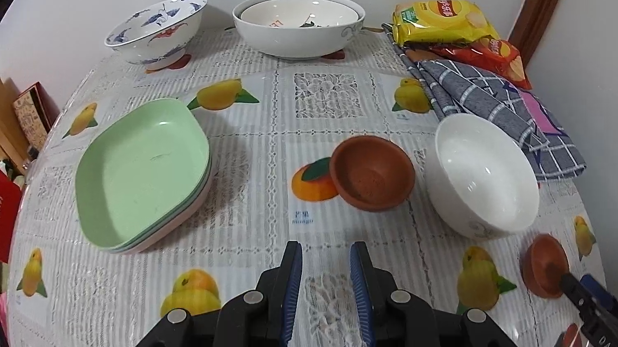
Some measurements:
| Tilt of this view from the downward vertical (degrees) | 34 degrees |
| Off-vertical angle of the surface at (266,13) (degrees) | 32 degrees |
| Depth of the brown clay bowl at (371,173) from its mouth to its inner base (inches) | 0.8 in |
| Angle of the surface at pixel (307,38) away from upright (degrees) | 19 degrees |
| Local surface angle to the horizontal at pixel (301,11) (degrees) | 54 degrees |
